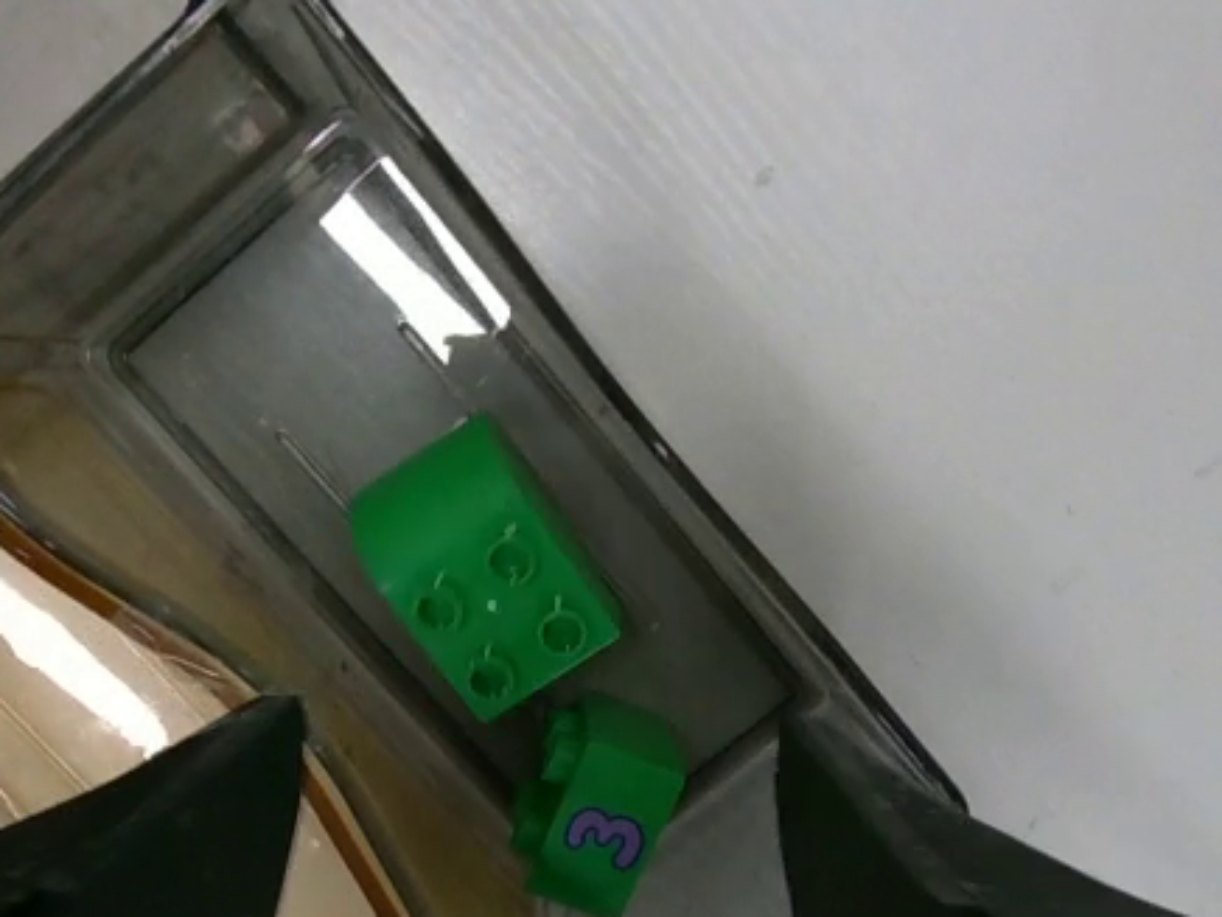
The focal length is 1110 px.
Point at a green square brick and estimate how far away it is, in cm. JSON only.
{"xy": [489, 598], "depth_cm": 20.2}
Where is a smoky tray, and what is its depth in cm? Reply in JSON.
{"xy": [186, 265], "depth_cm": 20.4}
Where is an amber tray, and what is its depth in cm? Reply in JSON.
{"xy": [102, 741], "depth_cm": 22.7}
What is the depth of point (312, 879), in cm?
23.5
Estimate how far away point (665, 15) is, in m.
0.20
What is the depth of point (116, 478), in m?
0.20
